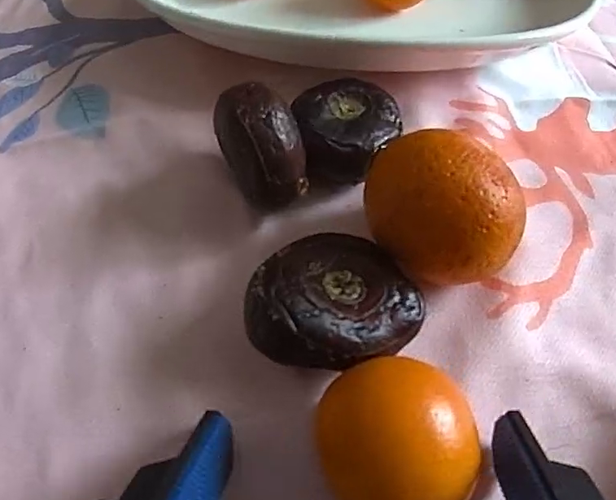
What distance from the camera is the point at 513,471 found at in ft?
0.30

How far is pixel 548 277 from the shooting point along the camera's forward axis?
143mm

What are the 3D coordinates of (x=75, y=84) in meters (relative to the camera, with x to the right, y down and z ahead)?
(-0.110, -0.078, 0.207)

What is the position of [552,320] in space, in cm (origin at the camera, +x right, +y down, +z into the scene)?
(7.3, 2.0, 13.5)

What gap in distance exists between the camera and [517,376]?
0.13 m

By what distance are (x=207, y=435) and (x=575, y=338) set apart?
10.7 cm

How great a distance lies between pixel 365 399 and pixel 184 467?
3.9cm

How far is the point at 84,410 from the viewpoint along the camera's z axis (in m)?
0.13

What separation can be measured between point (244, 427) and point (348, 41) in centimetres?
12.5

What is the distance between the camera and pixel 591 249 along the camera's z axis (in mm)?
149

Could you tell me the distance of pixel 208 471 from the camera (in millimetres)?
99

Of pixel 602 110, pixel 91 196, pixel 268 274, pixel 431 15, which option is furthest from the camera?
pixel 431 15

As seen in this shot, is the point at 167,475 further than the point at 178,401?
No

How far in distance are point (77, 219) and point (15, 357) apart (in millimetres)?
52

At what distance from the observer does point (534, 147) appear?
0.18m

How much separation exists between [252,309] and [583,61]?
208mm

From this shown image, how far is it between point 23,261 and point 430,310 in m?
0.14

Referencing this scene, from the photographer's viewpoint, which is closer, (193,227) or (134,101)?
(193,227)

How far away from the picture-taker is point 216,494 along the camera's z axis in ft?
0.33

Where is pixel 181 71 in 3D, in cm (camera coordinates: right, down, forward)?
(-5.6, -7.8, 20.4)

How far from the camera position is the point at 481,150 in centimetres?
12.4

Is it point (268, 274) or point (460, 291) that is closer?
point (268, 274)

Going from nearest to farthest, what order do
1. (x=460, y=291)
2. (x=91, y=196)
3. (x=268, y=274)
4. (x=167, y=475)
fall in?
(x=167, y=475), (x=268, y=274), (x=460, y=291), (x=91, y=196)
